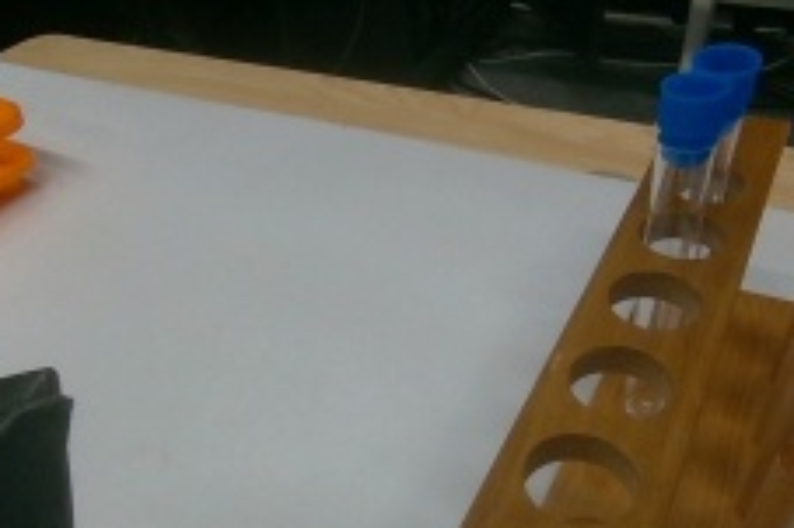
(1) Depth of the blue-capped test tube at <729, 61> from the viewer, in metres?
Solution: around 0.194 metres
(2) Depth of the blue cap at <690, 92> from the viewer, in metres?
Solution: around 0.186 metres
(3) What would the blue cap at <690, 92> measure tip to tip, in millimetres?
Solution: around 21 millimetres
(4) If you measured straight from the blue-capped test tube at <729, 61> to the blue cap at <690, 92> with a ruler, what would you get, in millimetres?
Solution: around 20 millimetres
